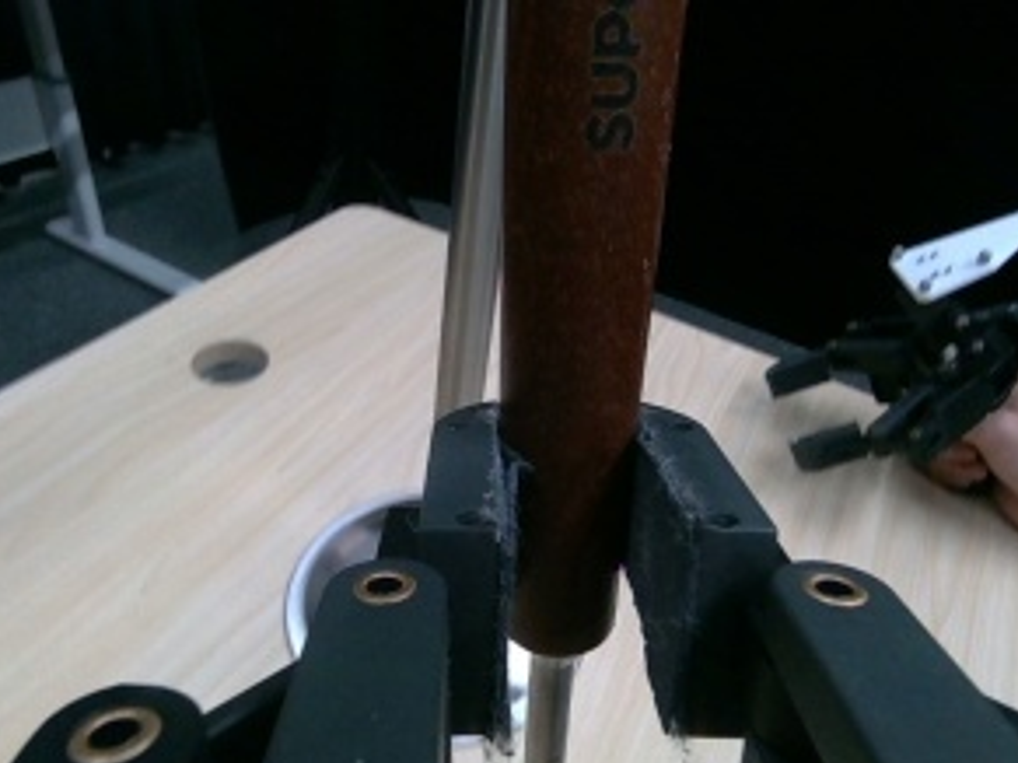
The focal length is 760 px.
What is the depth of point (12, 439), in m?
0.422
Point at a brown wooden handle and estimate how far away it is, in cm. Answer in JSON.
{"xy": [592, 47], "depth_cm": 7.5}
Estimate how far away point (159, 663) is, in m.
0.335
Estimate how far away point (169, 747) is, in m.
0.055
